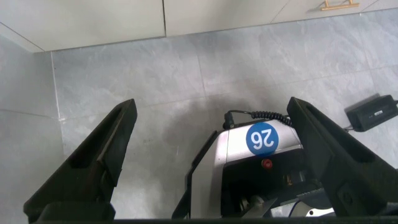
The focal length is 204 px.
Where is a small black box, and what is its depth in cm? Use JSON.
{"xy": [372, 112], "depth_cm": 86.5}
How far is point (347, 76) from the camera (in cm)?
92.7
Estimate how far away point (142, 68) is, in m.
0.81
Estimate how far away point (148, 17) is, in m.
0.61
